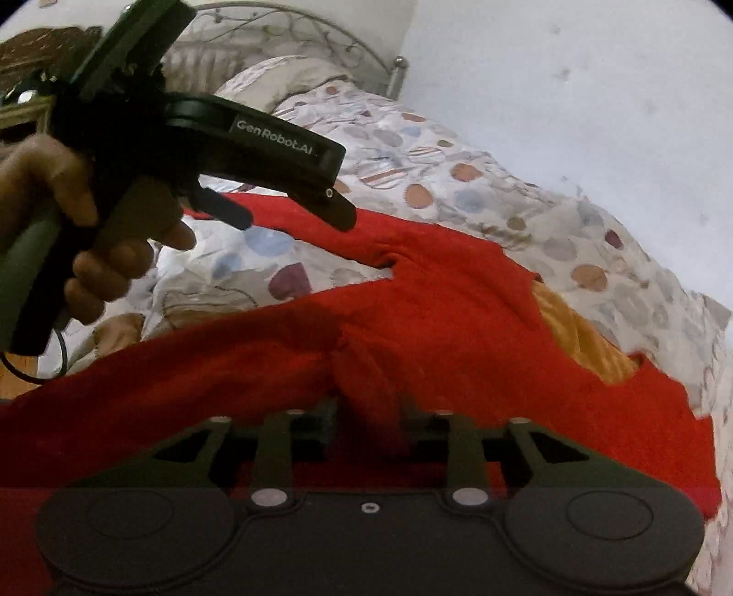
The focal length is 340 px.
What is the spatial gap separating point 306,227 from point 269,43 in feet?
4.60

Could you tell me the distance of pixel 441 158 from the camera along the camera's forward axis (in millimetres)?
612

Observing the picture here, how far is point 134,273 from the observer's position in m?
0.16

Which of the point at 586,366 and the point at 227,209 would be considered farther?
the point at 586,366

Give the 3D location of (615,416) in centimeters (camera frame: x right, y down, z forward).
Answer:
(21.9, 8.9, 24.0)

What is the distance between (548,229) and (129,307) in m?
0.57

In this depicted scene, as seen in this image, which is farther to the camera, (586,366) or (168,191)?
(586,366)

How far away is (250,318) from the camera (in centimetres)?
21.5

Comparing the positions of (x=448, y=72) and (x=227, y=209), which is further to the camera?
(x=448, y=72)

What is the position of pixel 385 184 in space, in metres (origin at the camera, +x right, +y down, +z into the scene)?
(0.025, -0.217, 0.535)

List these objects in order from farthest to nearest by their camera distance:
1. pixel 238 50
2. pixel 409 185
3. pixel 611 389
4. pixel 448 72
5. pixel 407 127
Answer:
1. pixel 448 72
2. pixel 238 50
3. pixel 407 127
4. pixel 409 185
5. pixel 611 389

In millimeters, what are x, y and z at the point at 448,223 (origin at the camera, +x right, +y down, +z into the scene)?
(119, -144, 505)

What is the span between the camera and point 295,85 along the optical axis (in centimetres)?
80.1

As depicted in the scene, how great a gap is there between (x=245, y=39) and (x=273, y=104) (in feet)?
2.42

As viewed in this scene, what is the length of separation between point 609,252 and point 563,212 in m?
0.11

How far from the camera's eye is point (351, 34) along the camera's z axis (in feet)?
4.27

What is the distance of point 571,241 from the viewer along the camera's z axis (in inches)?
18.59

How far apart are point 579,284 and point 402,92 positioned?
1.78m

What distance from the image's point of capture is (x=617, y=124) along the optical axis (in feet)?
3.04

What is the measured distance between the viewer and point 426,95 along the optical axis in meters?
1.56

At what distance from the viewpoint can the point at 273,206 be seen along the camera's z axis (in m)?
0.41

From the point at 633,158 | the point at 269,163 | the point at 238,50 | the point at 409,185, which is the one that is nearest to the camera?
the point at 269,163

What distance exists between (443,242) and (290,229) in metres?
0.17
